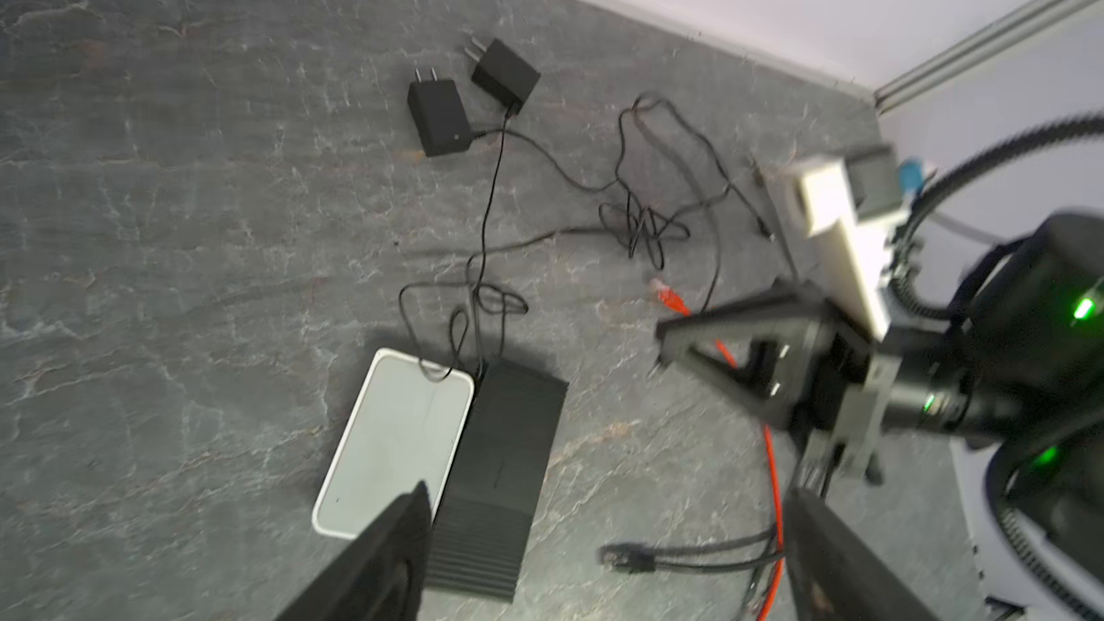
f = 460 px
The width across the plug seen at (436,110) works out to 3.8 centimeters.
